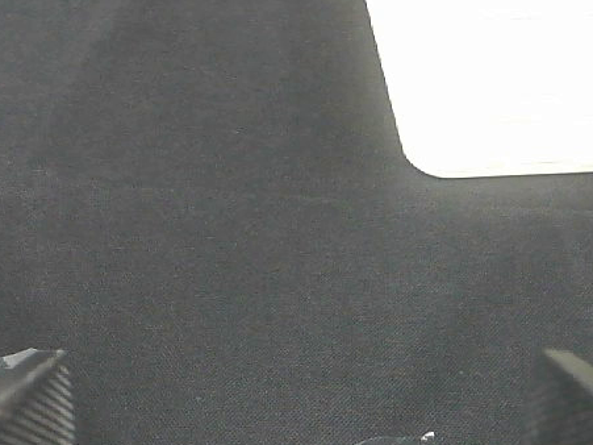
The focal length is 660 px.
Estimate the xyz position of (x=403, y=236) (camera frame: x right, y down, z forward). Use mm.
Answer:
(70, 9, 432)

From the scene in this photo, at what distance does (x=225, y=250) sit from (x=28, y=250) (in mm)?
126

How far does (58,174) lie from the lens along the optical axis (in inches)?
18.32

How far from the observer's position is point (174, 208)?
44.7 cm

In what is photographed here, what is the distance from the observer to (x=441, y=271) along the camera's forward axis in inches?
16.32

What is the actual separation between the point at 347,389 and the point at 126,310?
0.14 meters

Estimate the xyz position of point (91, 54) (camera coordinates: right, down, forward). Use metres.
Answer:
(-0.169, -0.138, 0.548)

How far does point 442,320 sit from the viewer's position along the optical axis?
0.39 meters

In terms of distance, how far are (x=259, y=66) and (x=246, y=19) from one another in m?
0.07

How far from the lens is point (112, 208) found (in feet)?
1.47

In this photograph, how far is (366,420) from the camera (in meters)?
0.35

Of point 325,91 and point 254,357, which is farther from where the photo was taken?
point 325,91

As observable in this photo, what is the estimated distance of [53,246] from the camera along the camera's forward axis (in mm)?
427

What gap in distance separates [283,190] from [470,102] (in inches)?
5.38

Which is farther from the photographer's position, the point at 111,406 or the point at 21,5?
the point at 21,5

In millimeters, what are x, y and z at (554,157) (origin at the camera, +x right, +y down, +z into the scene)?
(178, -45, 456)

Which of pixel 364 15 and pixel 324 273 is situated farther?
pixel 364 15

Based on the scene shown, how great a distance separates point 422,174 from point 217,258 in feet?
0.52

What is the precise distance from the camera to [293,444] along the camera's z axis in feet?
1.14

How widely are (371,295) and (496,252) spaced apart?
88mm

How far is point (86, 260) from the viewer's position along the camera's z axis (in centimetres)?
42.0
